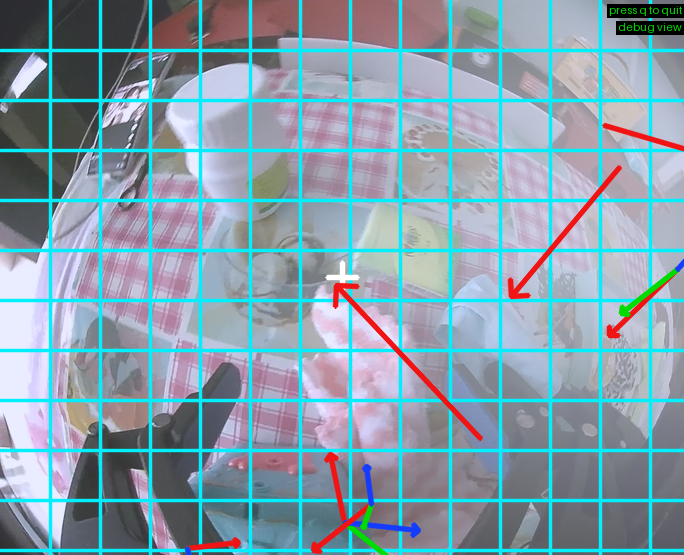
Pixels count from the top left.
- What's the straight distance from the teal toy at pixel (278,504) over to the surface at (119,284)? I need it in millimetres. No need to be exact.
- About 195 mm
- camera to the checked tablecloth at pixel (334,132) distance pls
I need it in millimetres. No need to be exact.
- About 199 mm
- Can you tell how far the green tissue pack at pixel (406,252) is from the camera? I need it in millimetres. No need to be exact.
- About 155 mm
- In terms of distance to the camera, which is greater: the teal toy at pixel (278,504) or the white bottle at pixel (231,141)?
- The white bottle
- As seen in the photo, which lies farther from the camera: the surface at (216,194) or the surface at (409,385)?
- The surface at (216,194)
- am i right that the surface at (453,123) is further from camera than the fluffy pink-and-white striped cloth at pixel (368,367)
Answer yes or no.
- Yes
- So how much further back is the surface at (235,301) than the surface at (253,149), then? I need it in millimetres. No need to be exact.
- About 53 mm
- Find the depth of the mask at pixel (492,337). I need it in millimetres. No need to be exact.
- About 125 mm
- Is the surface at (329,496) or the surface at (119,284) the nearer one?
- The surface at (329,496)
